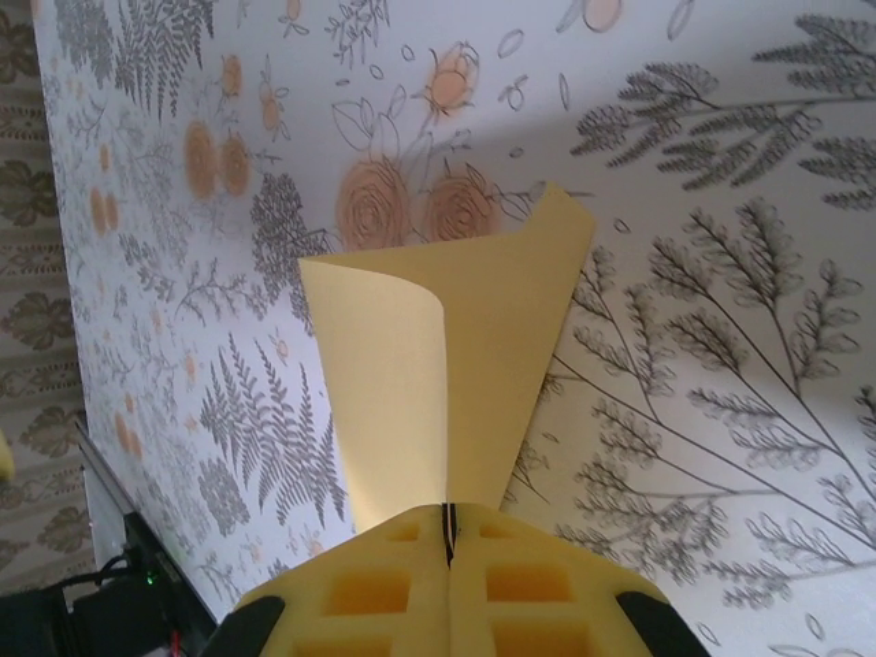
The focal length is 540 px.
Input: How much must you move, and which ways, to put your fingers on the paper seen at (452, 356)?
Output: 0.1 centimetres to the right, then 1.6 centimetres up, then 3.5 centimetres forward.
